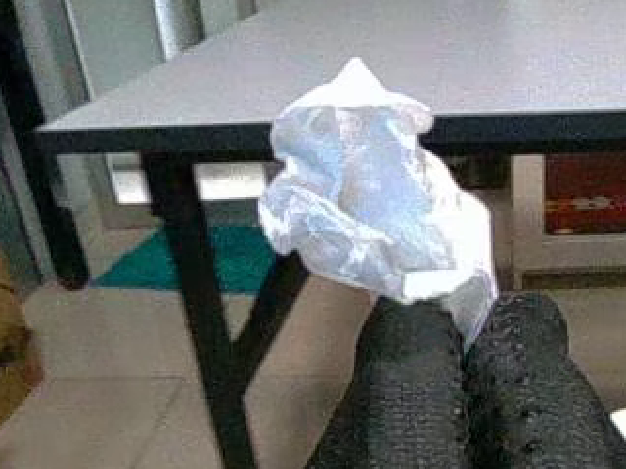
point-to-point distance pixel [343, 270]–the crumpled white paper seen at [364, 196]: 0.9 centimeters
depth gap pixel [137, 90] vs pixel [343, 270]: 55.4 centimeters
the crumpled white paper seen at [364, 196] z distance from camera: 9.6 centimeters
